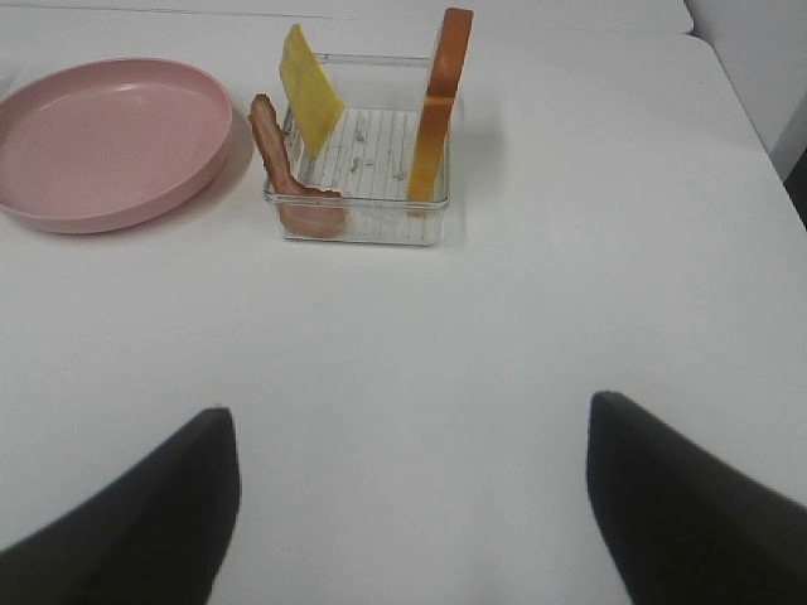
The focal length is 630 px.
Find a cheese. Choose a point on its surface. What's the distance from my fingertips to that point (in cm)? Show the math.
Where the fingertips would meet: pixel (404, 443), depth ≈ 12.0 cm
Cheese: pixel (310, 103), depth ≈ 53.3 cm
Forward = object depth - fingertip depth = 53.3 - 12.0 = 41.3 cm
Right of the fingertips ≈ -7.8 cm
Down from the fingertips ≈ -17.9 cm
Total distance = sqrt(forward^2 + right^2 + down^2) = sqrt(41.3^2 + (-7.8)^2 + (-17.9)^2) = 45.7 cm
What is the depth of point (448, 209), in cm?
50.2
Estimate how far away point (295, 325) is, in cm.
42.9
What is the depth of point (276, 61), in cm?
63.4
